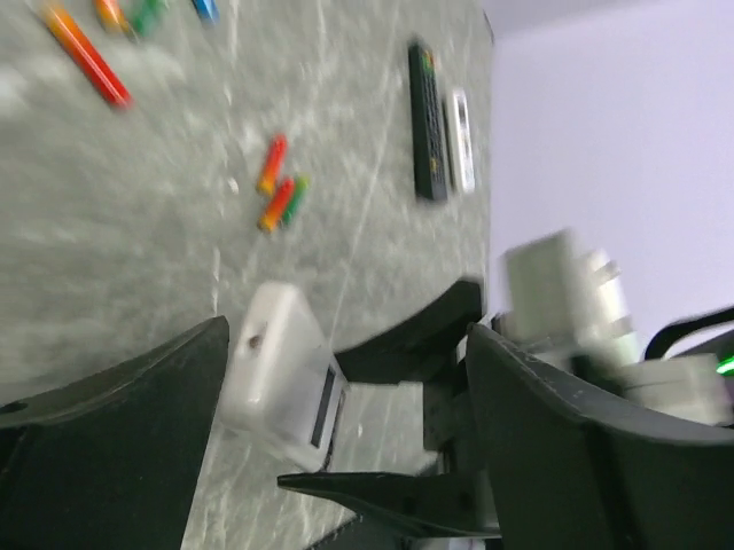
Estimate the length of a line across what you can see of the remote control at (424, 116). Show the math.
Physical size ~ 18.1 cm
Endpoints: (417, 40), (432, 200)
Size in the image = sqrt((432 - 417)**2 + (200 - 40)**2) = 161 px
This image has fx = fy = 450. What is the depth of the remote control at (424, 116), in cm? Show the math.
Depth = focal length * physical size / size in the image = 450 * 18.1 / 161 = 50.6 cm
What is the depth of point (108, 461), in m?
0.08
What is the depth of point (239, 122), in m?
0.28
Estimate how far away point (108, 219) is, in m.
0.21
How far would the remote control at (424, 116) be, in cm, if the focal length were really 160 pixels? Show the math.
Depth = focal length * physical size / size in the image = 160 * 18.1 / 161 = 18.0 cm
